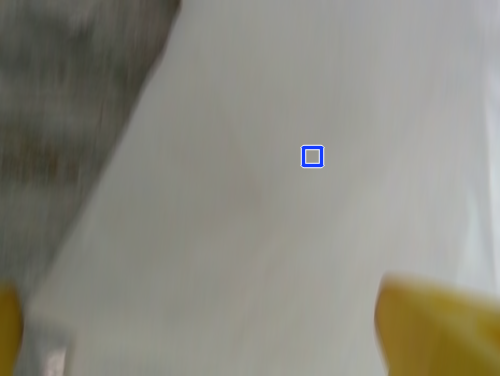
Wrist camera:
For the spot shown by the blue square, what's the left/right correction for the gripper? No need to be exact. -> right: 3cm
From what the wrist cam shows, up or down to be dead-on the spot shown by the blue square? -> up
